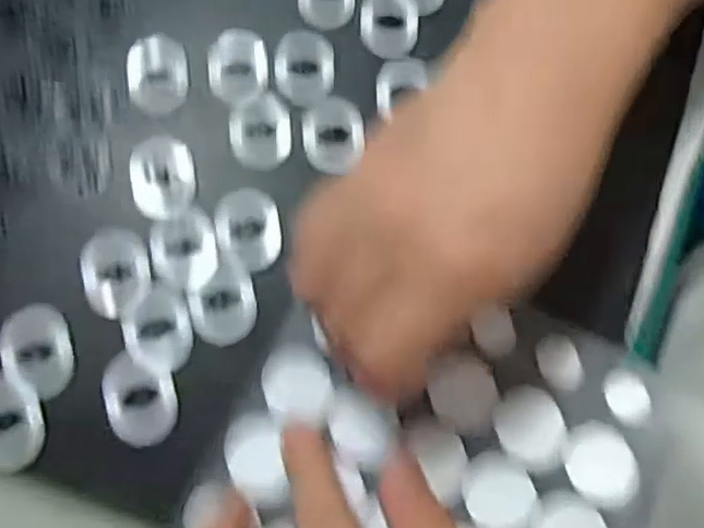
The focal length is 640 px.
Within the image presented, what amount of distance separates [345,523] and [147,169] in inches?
6.77

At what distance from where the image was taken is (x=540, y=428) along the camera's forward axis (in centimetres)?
26.5

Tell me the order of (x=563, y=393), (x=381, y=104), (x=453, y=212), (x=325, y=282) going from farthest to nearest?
(x=381, y=104) > (x=563, y=393) > (x=325, y=282) > (x=453, y=212)

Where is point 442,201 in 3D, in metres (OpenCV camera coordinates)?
(0.028, -0.019, 0.199)

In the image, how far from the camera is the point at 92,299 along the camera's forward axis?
0.277 meters

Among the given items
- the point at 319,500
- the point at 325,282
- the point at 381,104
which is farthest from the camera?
the point at 381,104

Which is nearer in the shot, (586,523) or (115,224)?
(586,523)

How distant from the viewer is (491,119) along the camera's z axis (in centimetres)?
22.2

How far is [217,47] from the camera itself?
1.014ft

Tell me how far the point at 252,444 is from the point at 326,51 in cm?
18.3

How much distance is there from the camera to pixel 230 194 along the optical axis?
287 millimetres

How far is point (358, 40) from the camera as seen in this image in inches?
12.38

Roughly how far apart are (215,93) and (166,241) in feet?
0.247

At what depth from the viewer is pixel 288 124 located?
0.973ft

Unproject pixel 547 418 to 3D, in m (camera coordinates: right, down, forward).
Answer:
(0.081, 0.064, 0.267)

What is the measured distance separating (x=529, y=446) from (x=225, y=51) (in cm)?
22.7

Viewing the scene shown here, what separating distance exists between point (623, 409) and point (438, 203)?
0.138m

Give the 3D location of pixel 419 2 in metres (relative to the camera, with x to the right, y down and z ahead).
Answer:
(0.034, -0.130, 0.319)

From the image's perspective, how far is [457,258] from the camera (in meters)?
0.197

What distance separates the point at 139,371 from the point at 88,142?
4.24 inches

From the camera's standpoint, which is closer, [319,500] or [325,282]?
[325,282]

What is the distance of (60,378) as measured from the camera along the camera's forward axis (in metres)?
0.269

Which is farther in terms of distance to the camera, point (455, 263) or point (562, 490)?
point (562, 490)
